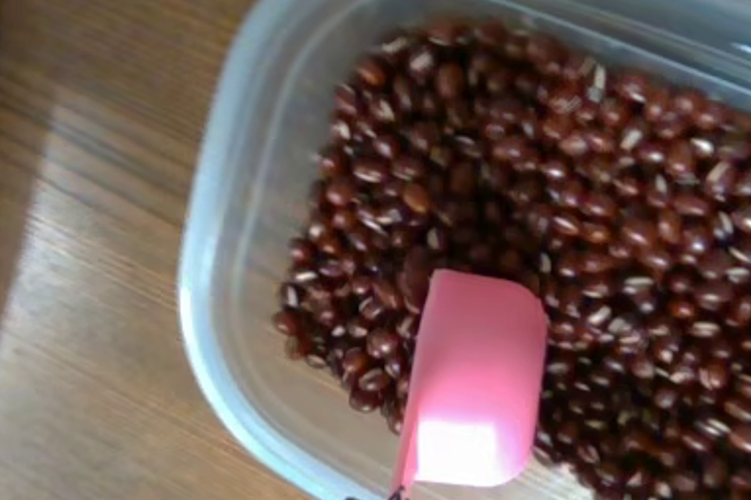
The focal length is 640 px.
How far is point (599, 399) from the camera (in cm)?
15.6
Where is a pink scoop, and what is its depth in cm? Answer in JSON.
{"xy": [471, 414], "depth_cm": 12.1}
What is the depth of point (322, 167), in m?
0.145
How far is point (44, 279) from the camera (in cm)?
24.4
